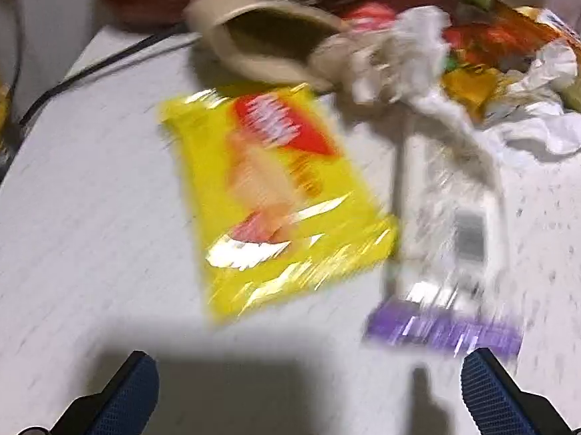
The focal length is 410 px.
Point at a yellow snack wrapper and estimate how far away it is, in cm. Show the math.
Position in the image: (284, 212)
Edges: (194, 210), (354, 169)
Span in pixels = √((354 - 194)² + (210 - 169)²) = 165 px
Physical span ≈ 6.6 cm
Depth = focal length × physical span / span in pixels = 410 × 6.6 / 165 = 16.4 cm
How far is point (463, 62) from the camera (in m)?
0.20
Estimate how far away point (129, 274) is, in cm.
15.8
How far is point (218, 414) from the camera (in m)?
0.13
